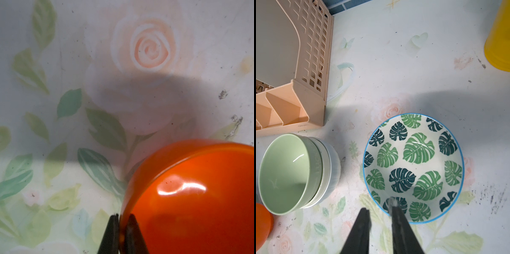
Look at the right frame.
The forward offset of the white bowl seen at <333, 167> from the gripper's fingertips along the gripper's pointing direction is 0.134 m.
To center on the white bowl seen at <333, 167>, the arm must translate left.
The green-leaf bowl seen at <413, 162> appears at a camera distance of 0.223 m.
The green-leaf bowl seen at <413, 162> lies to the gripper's right.
